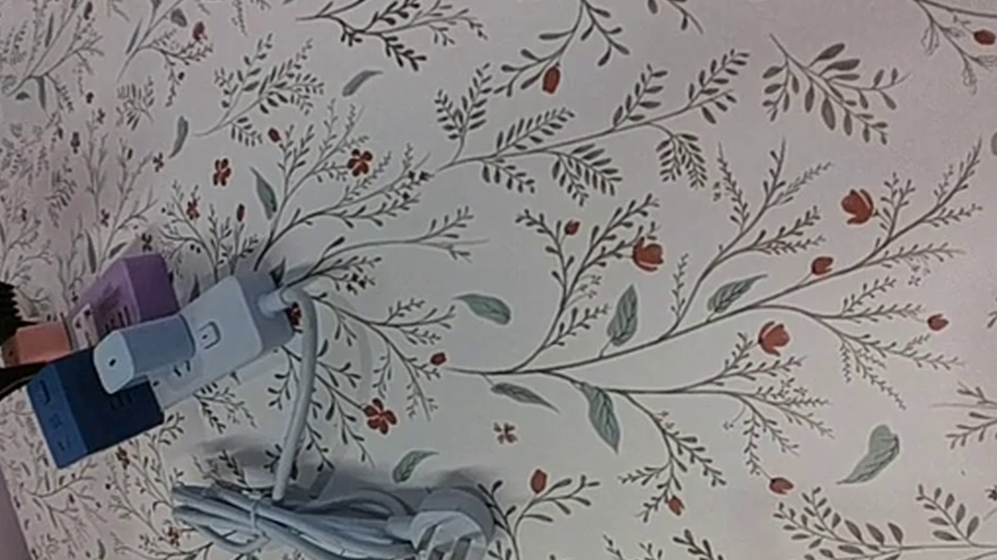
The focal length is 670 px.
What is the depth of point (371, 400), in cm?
32.4
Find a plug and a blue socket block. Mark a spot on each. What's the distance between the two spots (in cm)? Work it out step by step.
Plug: at (451, 525), depth: about 28.9 cm
Blue socket block: at (87, 420), depth: about 33.1 cm
Gap in the image plane: about 21.8 cm
Depth gap = 33.1 - 28.9 = 4.2 cm
Distance = sqrt(gap in the image plane^2 + depth gap^2) = sqrt(21.8^2 + 4.2^2) = 22.2 cm
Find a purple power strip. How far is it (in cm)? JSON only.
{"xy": [134, 292], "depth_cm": 36.3}
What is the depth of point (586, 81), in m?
0.244
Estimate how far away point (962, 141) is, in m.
0.183
